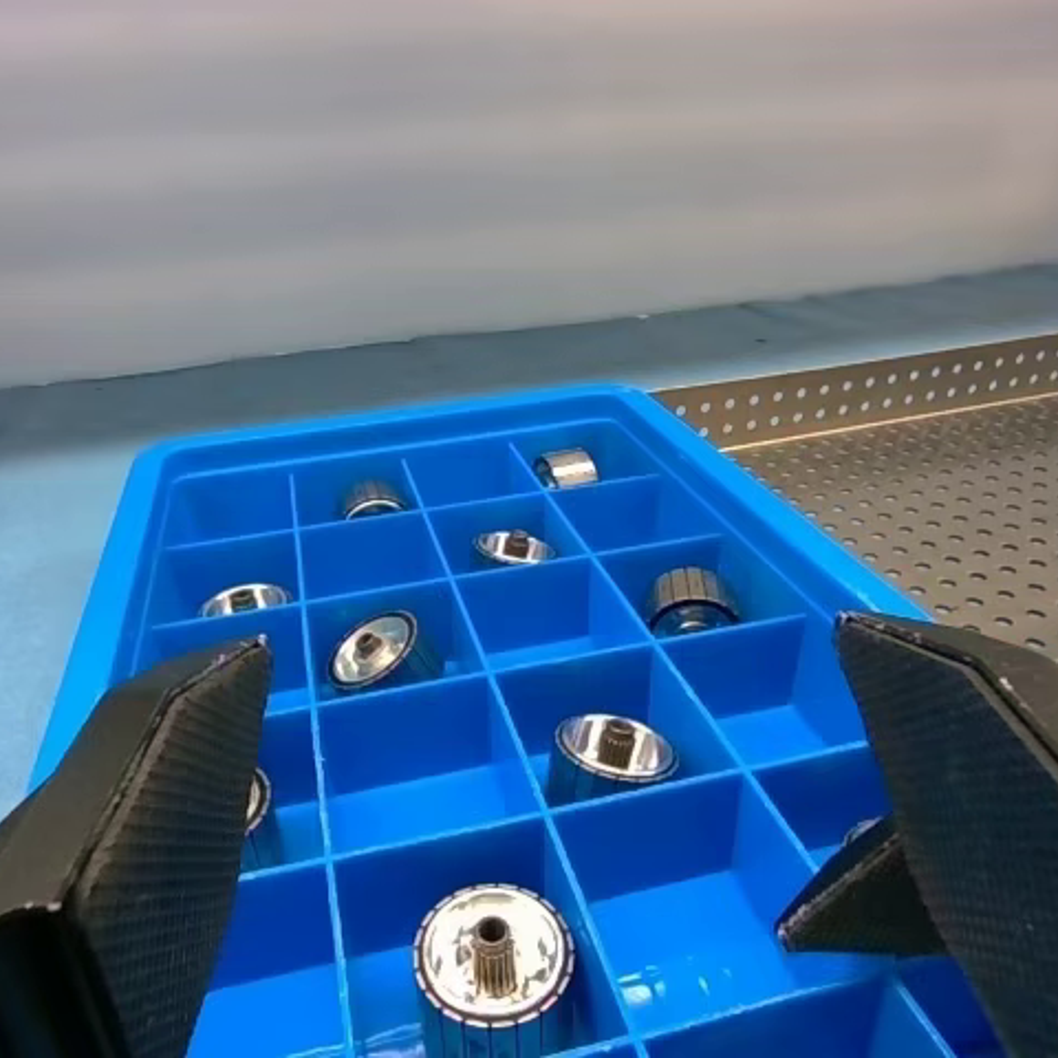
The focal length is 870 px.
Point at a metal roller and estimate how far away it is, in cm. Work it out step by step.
Location: (492, 953)
Endpoints: (415, 970), (571, 970)
Apparent size = 571 − 415 = 156 px
True size ≈ 3.2 cm
Distance = focal length × true size ÷ apparent size = 870 × 3.2 ÷ 156 = 17.8 cm
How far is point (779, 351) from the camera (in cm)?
60.3
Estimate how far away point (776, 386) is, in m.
0.474
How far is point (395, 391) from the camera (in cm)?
56.8
